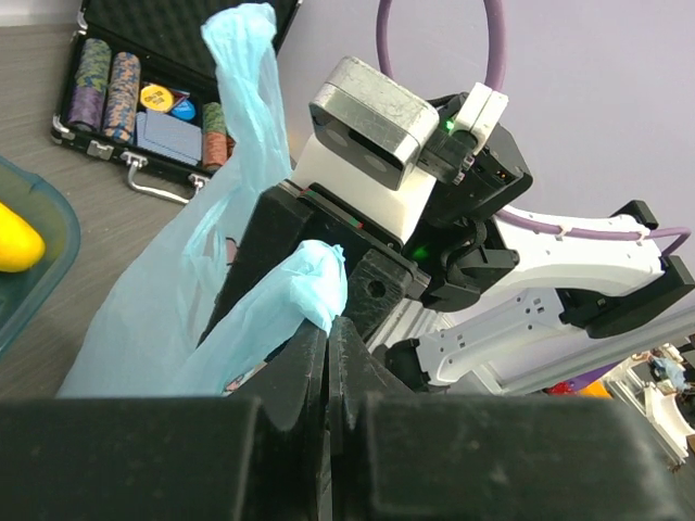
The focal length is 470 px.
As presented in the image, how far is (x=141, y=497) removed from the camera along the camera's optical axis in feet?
0.096

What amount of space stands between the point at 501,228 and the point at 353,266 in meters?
0.189

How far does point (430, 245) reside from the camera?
1.017ft

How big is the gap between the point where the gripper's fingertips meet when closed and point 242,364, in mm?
35

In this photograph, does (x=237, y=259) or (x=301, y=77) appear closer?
(x=237, y=259)

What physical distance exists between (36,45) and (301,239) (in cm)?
70.2

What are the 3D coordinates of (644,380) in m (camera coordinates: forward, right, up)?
(1.449, 0.907, -0.367)

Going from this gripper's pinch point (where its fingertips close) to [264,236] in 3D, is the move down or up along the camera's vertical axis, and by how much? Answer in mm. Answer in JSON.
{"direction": "up", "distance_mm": 29}

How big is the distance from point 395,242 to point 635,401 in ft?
4.715

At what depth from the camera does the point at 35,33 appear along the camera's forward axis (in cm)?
66.9

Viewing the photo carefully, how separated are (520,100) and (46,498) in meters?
0.787

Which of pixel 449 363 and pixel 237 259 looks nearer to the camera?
pixel 237 259

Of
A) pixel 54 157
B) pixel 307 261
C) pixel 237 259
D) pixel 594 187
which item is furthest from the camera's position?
pixel 594 187

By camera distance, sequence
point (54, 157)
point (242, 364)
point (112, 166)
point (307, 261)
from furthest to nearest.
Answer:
point (112, 166) > point (54, 157) > point (242, 364) > point (307, 261)

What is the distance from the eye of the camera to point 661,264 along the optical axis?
0.431 meters

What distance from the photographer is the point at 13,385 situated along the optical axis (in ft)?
1.452

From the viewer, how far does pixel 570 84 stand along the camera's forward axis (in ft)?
2.229

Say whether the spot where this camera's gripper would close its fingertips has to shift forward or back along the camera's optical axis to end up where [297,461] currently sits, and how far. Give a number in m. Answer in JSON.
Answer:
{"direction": "back", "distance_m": 0.100}

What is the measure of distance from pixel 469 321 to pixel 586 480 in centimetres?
59.5

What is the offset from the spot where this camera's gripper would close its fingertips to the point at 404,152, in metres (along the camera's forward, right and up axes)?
(0.018, 0.028, 0.057)

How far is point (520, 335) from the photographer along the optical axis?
55.3 centimetres

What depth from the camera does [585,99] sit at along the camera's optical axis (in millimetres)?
680

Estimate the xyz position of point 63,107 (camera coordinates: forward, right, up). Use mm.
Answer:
(597, -371, 199)

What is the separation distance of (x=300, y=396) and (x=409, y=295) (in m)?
0.135

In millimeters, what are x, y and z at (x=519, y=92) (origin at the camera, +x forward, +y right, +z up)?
(714, 259, 253)

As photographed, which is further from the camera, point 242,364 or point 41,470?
point 242,364

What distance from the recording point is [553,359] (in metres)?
0.885
